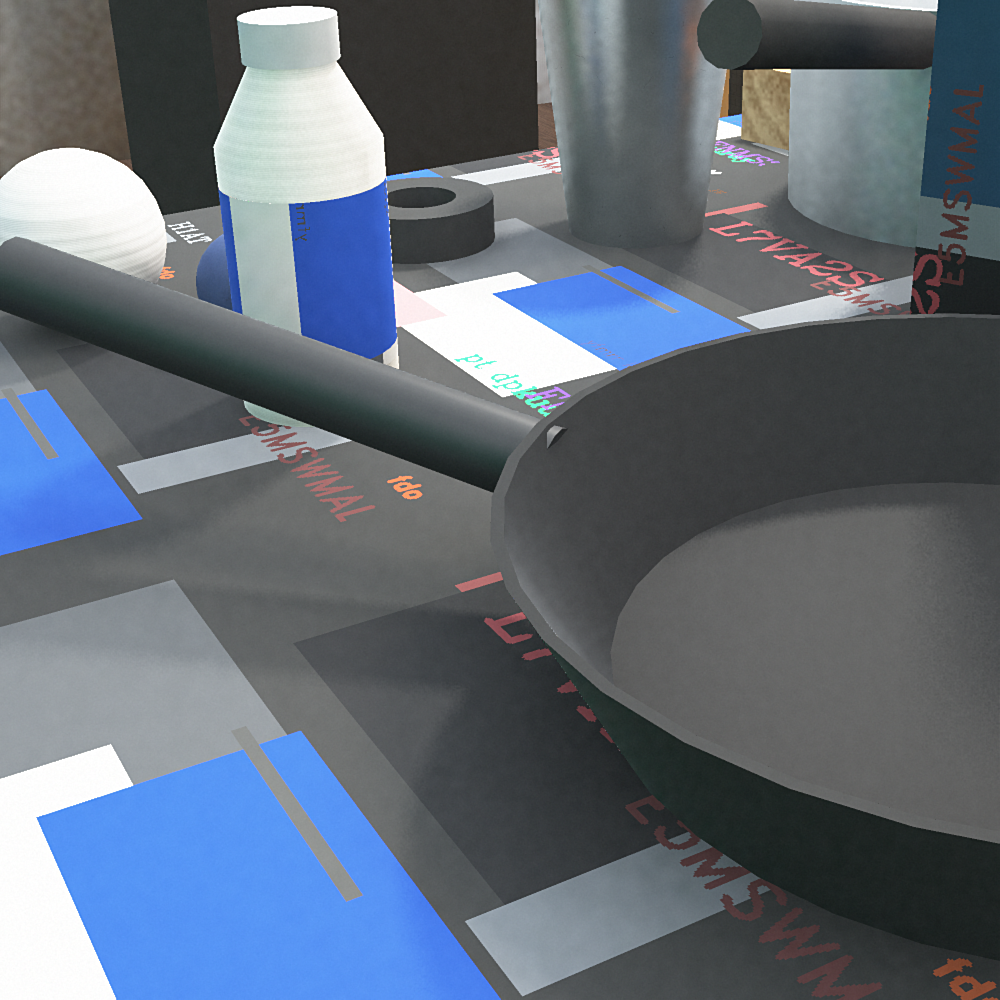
Prompt: Let me know the depth of the bottle at (305, 192). (Unit: meters) Digits only.
Response: 0.468

Prompt: Guess how far pixel (750, 404) is from the lens. (Unit: meters) Digits only.
Response: 0.437

Prompt: Calculate the distance from pixel (929, 378) to the bottle at (305, 192). (Unit: meters) Digits only.
Response: 0.192

Prompt: I need to know: is pixel (863, 570) over 0.31 meters from the camera? Reply YES or NO.
Response: YES

Prompt: Less than 0.27 meters from the camera: is that where pixel (336, 486) is? Reply YES or NO.
Response: NO

Prompt: Looking at this photo, what's the depth of pixel (990, 782)? (Unit: meters) Digits only.
Response: 0.322

Prompt: From the camera, how far is pixel (311, 992)? (Unit: meters) Digits only.
Response: 0.282

